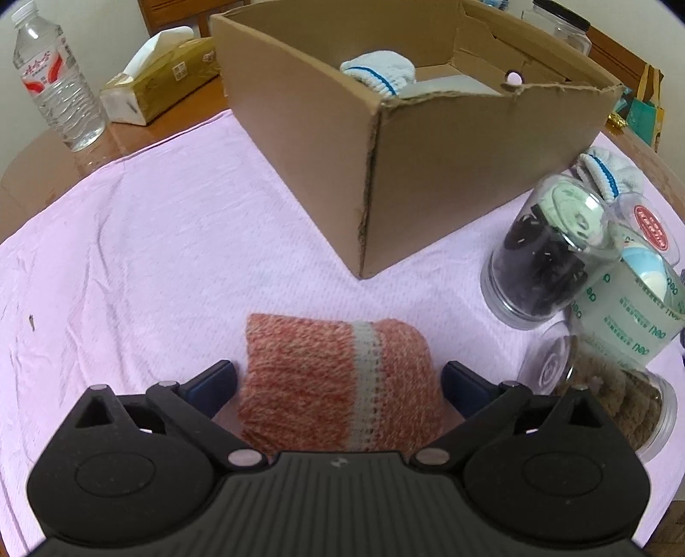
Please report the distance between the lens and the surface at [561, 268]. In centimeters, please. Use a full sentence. The surface at [561, 268] appears at a camera distance of 11 cm.
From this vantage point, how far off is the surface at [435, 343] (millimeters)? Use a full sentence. The surface at [435, 343] sits 150 mm from the camera.
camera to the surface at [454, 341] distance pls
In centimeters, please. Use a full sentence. In camera coordinates, the surface at [454, 341] has a depth of 15 cm.
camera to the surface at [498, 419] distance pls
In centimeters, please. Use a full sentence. The depth of the surface at [498, 419] is 7 cm.
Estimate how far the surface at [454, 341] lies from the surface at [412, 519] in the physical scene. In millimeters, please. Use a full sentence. The distance from the surface at [412, 519] to the surface at [454, 341] is 118 mm.
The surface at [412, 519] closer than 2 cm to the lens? No.
